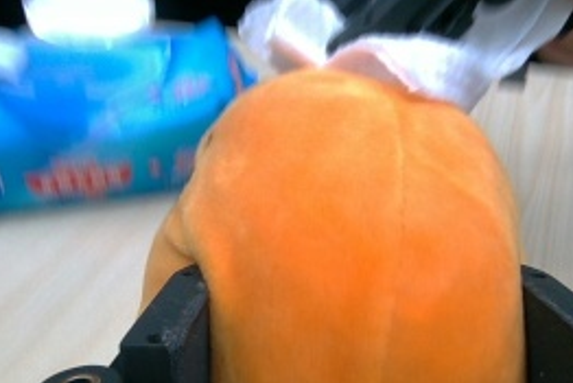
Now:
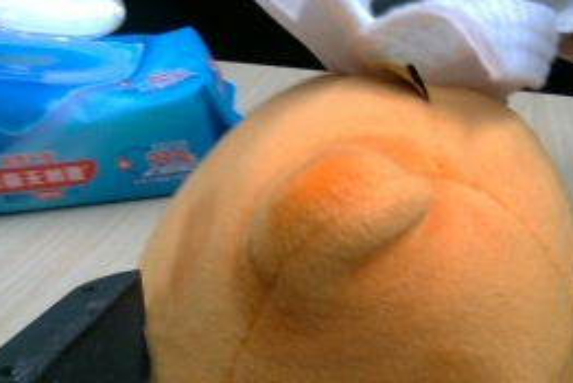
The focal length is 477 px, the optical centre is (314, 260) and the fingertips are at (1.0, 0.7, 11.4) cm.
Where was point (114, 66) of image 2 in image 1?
[146, 73]
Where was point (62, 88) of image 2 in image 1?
[101, 100]
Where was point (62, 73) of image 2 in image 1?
[100, 84]
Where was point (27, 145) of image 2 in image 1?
[74, 152]
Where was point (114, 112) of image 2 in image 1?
[146, 121]
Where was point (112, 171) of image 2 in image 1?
[145, 172]
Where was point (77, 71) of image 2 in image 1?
[114, 80]
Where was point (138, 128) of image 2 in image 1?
[167, 134]
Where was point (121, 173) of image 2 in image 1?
[152, 173]
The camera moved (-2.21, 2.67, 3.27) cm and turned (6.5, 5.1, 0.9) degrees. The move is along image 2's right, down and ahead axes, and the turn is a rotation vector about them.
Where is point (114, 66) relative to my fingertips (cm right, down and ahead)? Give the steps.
In image 1: (146, 73)
Lens distortion: small
Without the rotation = (146, 73) rotated by (-6.5, -5.1, -0.9) degrees = (101, 131)
Shift in y = 131 - 66 = 65 px
Pixels from centre = 131 - 260 = -129 px
Depth = (focal length * move down - pixels from centre * move ahead) / shift = (477 * 2.67 - (-129) * 3.27) / 65 = (1273.59 - (-421.83)) / 65 = 1695.42 / 65 = 26.1 cm
Right of the camera: about -11.0 cm
Down from the camera: about -10.7 cm
From the fingertips = (right, down, depth) - fingertips = (-11.0, -10.7, 26.1) - (1.0, 0.7, 11.4) = (-12.0, -11.4, 14.7) cm
Between the fingers? no
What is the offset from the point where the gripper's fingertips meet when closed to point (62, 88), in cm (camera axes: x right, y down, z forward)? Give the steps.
In image 1: (101, 100)
Lens distortion: small
Without the rotation = (101, 100) rotated by (-6.5, -5.1, -0.9) degrees = (53, 156)
Shift in y = 156 - 88 = 68 px
Pixels from centre = 156 - 260 = -104 px
Depth = (focal length * move down - pixels from centre * move ahead) / shift = (477 * 2.67 - (-104) * 3.27) / 68 = (1273.59 - (-340.08)) / 68 = 1613.67 / 68 = 23.7 cm
Right of the camera: about -12.7 cm
Down from the camera: about -8.7 cm
From the fingertips = (right, down, depth) - fingertips = (-12.7, -8.7, 23.7) - (1.0, 0.7, 11.4) = (-13.7, -9.4, 12.3) cm
Between the fingers? no
